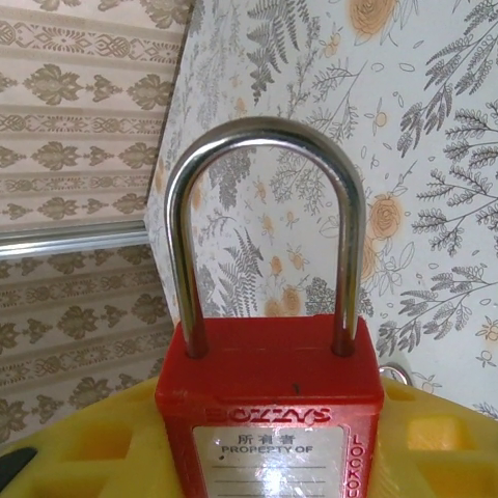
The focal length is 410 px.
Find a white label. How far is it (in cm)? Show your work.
Location: (250, 462)
Edge pixels: (200, 462), (342, 462)
Span in pixels = 342 − 200 = 142 px
True span ≈ 2.8 cm
Distance = focal length × true span / span in pixels = 410 × 2.8 / 142 = 8.1 cm
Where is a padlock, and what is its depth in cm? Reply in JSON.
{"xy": [271, 402], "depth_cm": 7.1}
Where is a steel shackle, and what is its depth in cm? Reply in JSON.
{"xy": [248, 132], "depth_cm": 6.2}
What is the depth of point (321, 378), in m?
0.074
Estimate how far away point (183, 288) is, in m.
0.077
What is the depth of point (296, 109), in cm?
34.7
